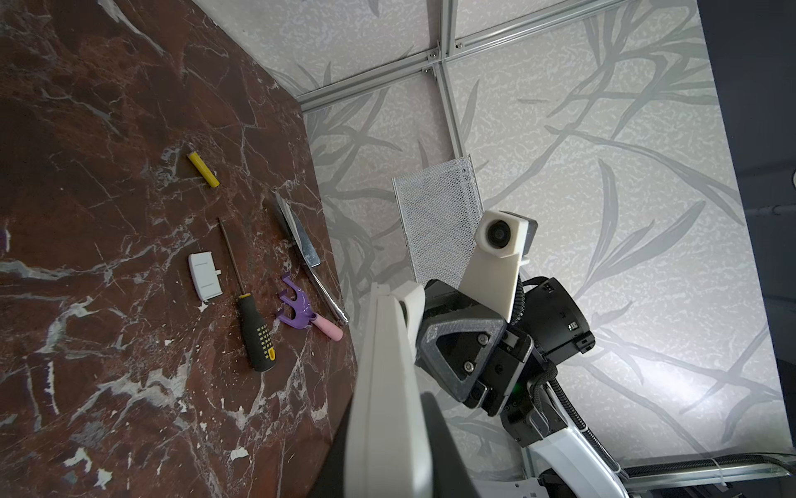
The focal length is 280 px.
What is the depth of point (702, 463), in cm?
63.6
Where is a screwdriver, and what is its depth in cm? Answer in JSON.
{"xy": [254, 332], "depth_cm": 35.1}
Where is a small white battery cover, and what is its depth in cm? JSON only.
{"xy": [205, 276], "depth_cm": 31.6}
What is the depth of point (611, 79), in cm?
65.5
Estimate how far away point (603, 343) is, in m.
0.68
